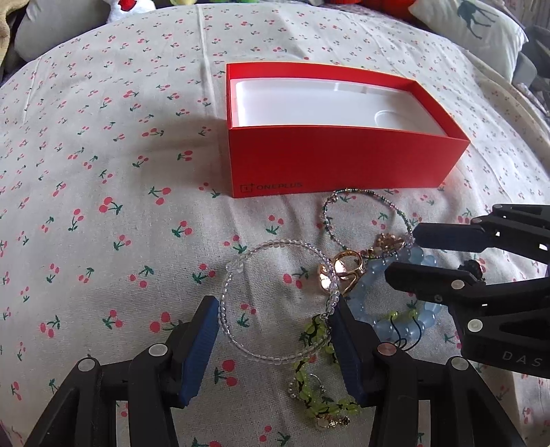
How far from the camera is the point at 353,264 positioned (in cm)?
15.1

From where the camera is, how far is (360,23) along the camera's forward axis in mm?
360

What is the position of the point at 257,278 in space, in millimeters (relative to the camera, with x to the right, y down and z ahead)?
(-10, 26, 138)

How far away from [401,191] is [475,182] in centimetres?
10.6

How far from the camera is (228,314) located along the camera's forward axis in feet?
0.415

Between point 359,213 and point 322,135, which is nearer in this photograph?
point 322,135

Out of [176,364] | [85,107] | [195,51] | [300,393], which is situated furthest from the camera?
[195,51]

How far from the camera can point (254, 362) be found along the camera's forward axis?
11.5 cm

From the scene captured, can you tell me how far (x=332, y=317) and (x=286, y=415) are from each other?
5.6 cm

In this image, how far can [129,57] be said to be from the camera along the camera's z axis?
0.247 m

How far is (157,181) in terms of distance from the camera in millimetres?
158

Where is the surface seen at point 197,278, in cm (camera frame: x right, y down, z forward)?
(-4.2, 2.6, 13.2)

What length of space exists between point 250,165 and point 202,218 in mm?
43

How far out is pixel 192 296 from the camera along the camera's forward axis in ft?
0.419

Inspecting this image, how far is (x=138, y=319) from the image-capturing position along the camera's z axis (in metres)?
0.117

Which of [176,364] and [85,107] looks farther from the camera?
[85,107]

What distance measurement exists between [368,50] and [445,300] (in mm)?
415

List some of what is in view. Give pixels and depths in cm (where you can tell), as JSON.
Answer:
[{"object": "clear bead bracelet", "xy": [275, 299]}, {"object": "red box", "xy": [343, 161], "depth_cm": 15.2}]
